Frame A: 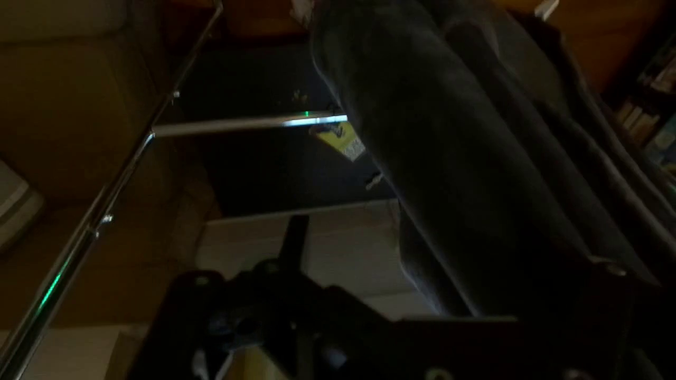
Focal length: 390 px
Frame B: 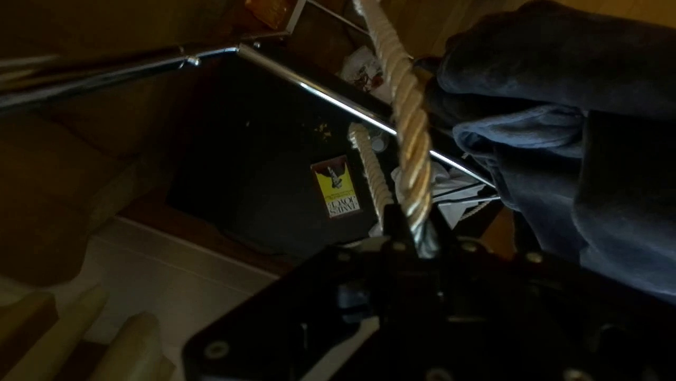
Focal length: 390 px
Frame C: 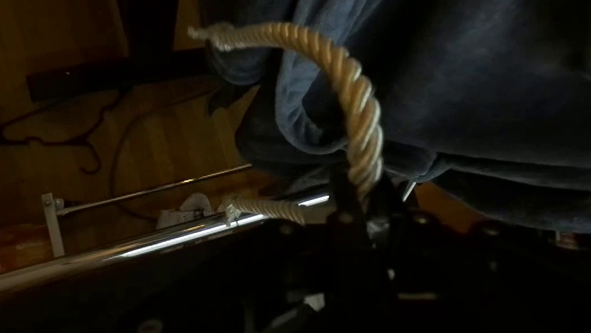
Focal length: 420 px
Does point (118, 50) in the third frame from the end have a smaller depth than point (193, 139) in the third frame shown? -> yes
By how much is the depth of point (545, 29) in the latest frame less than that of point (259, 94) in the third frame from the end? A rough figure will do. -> 85 cm
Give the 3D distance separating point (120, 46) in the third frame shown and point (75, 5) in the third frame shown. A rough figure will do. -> ~18 cm
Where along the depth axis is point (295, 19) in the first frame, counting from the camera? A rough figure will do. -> ~137 cm
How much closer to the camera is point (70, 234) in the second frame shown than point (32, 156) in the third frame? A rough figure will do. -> 25 cm
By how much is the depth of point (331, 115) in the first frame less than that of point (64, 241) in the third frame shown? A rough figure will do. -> 51 cm
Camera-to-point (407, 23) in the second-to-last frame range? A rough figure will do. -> ~142 cm
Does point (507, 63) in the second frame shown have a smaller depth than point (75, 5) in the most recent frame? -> yes
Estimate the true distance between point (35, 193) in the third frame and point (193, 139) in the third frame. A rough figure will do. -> ~47 cm
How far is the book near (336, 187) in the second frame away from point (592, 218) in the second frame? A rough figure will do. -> ~88 cm
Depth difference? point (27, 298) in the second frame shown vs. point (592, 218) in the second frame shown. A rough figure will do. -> ~57 cm
